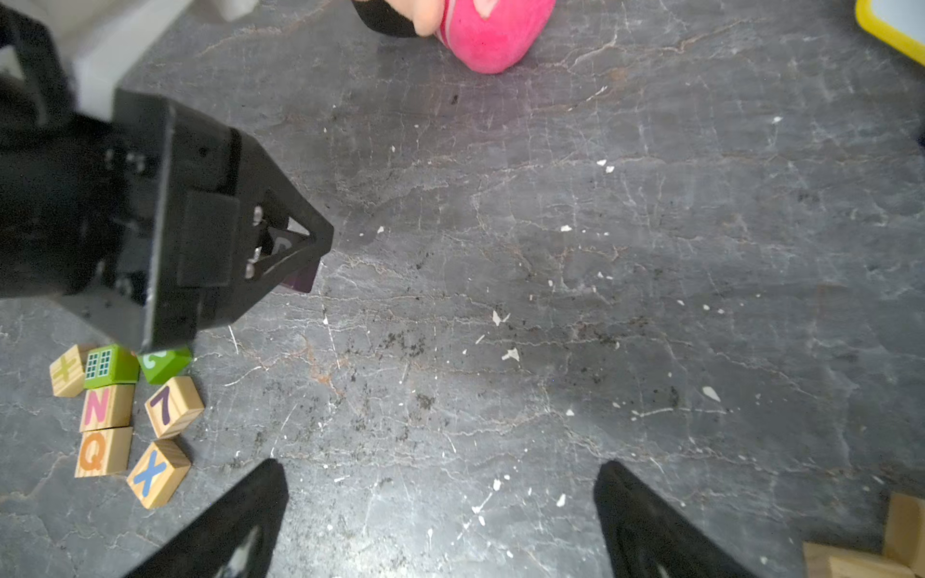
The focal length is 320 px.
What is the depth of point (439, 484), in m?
0.200
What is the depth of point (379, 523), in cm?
20.2
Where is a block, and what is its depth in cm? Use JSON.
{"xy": [162, 468], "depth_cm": 22.6}
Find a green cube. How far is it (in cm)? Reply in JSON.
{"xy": [162, 364], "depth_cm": 24.7}
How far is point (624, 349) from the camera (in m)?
0.198
